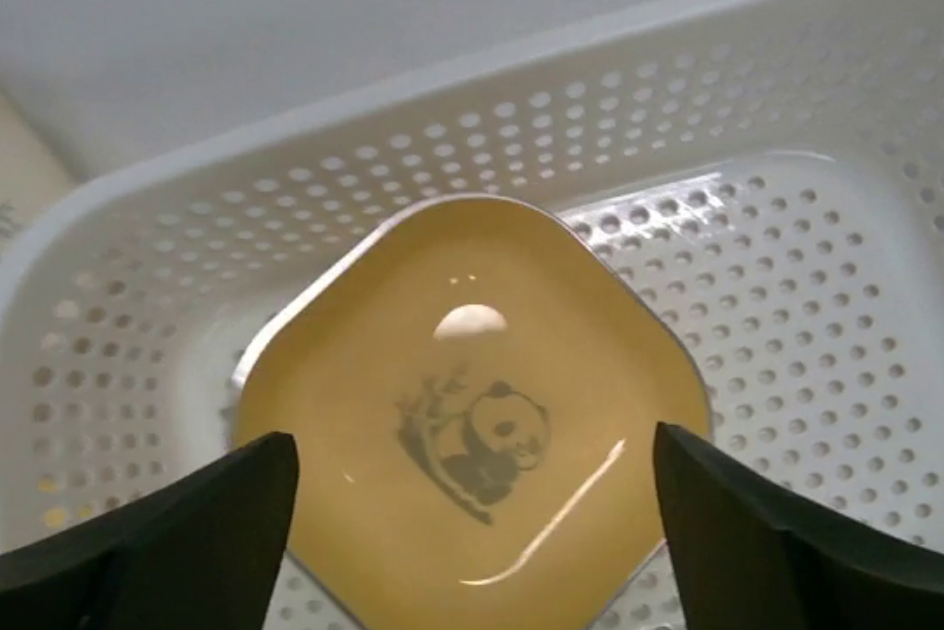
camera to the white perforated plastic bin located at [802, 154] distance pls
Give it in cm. 26.8
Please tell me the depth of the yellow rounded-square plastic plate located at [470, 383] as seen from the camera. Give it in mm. 269
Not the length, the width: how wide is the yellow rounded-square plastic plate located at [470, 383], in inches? 6.1
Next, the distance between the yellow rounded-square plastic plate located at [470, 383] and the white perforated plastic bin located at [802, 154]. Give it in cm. 15.8
